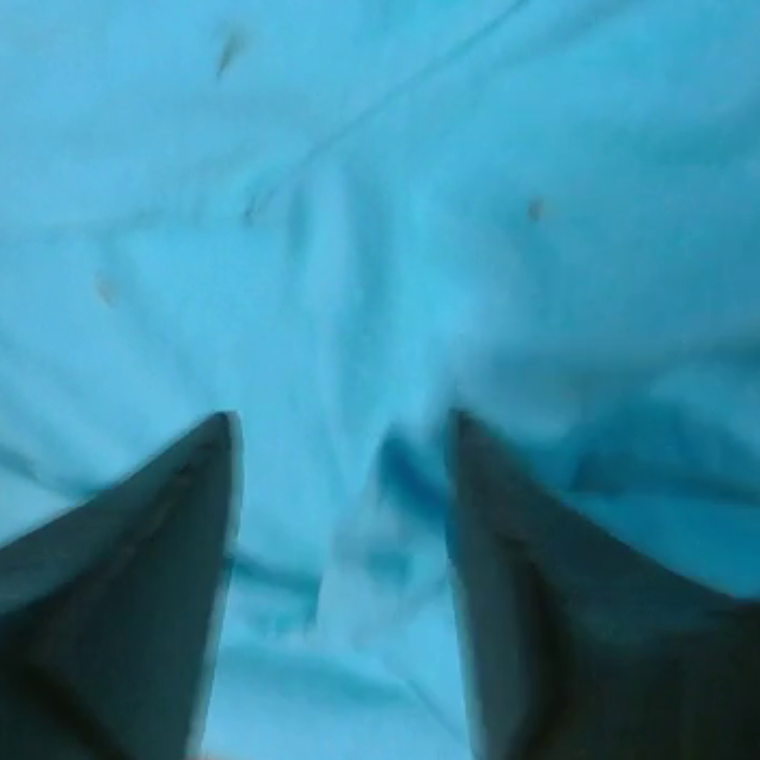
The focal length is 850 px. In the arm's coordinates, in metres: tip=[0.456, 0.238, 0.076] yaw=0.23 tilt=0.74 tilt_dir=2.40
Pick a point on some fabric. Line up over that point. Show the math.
Fabric: pixel (616, 133)
Spot straight below the gripper: (457, 349)
Error right in the image ≈ 0.031 m
Error up in the image ≈ 0.049 m
Image right, in the arm's axes = (cos(yaw), sin(yaw)) = (cos(0.23), sin(0.23)) = (0.974, 0.228)
Image up, in the arm's axes = (-sin(yaw), cos(yaw)) = (-0.228, 0.974)
Move = error right × image right + error up × image up = 0.031 × (0.974, 0.228) + 0.049 × (-0.228, 0.974) = (0.019, 0.055) m
Target = tip + move = (0.456, 0.238) + (0.019, 0.055) = (0.475, 0.293) m
Length of the move = √(0.019² + 0.055²) = 0.058 m
Lined up before the move (within 0.02 m)? 0.058 ≥ 0.02, so no
